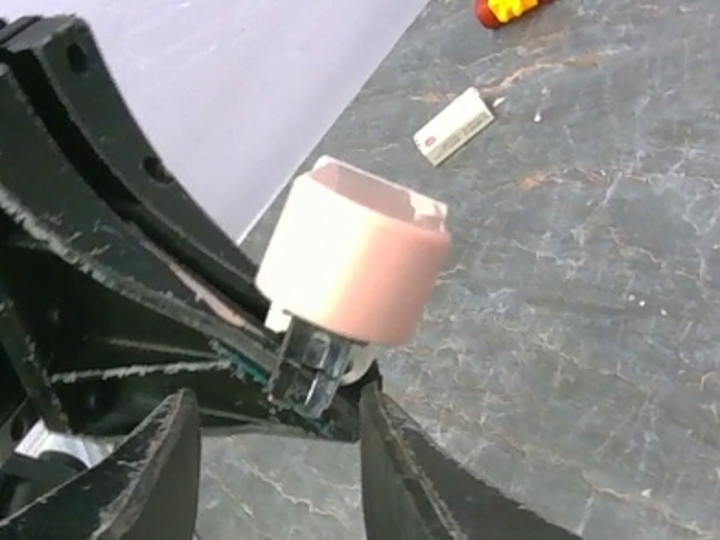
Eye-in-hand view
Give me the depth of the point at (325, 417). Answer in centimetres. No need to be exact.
19 centimetres

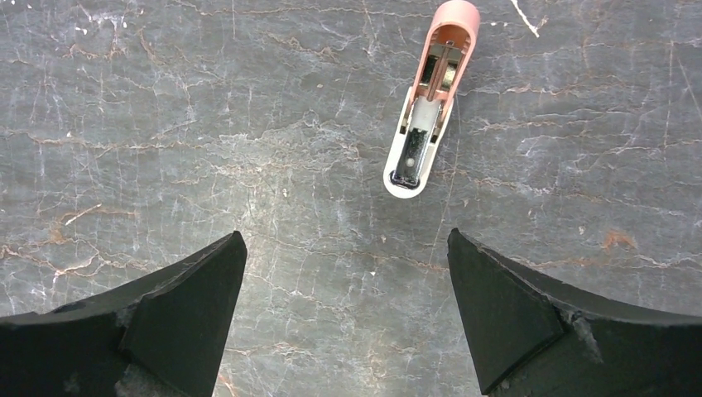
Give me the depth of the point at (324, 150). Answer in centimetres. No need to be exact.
24 centimetres

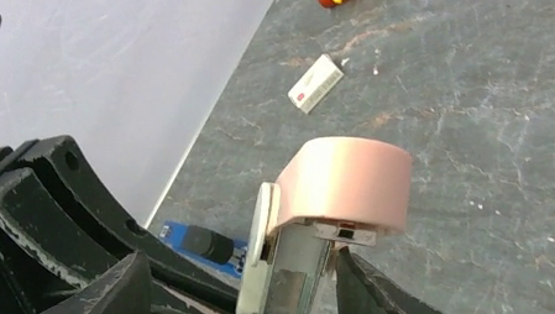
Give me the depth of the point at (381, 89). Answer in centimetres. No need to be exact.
51 centimetres

